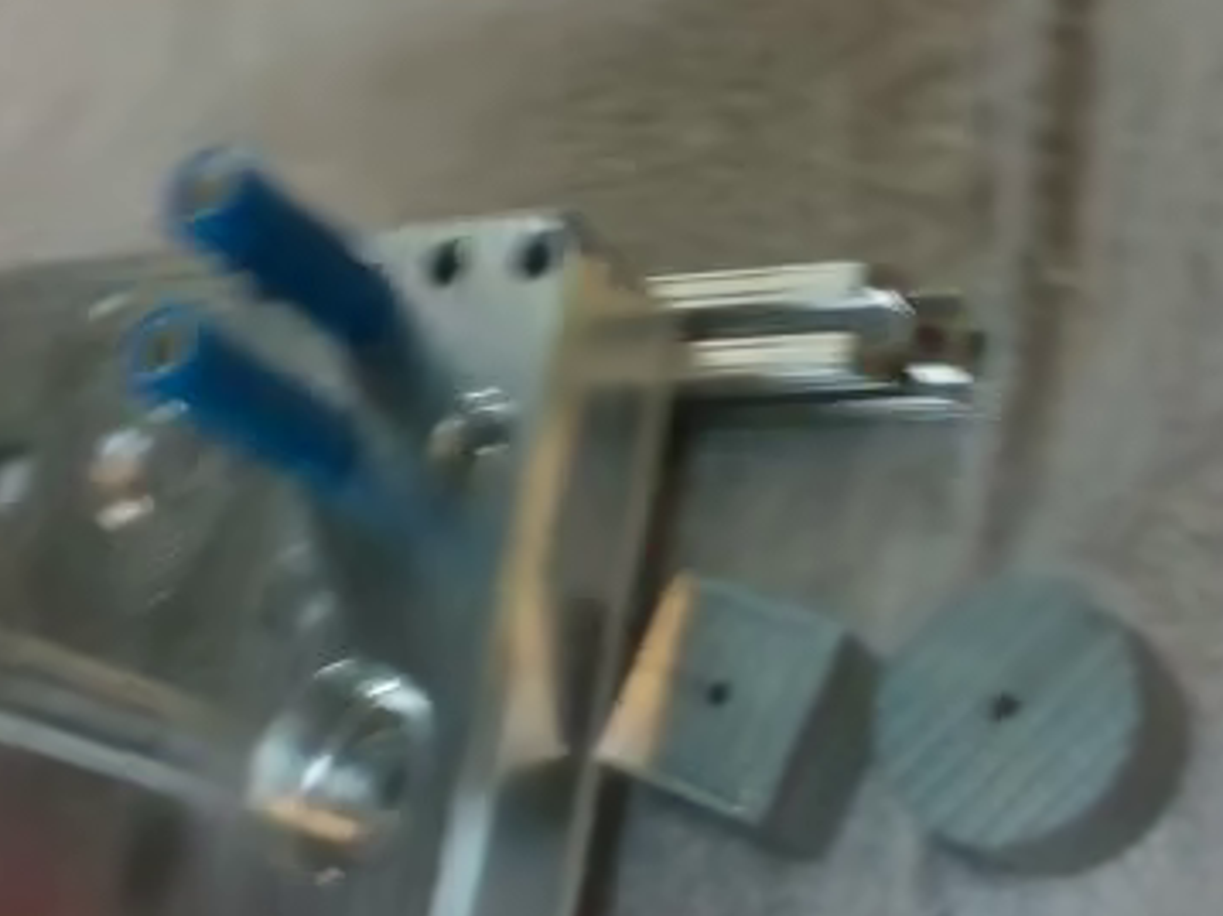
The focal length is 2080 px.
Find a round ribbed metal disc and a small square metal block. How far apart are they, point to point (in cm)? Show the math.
Round ribbed metal disc: at (1029, 722), depth ≈ 35.7 cm
Small square metal block: at (739, 716), depth ≈ 38.4 cm
Offset across the image ≈ 5.1 cm
Depth offset = 38.4 - 35.7 = 2.7 cm
Straight-line distance = √(offset across the image² + depth offset²) = √(5.1² + 2.7²) = 5.8 cm
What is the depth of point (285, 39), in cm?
54.2
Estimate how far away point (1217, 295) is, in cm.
39.7
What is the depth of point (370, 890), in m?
0.38
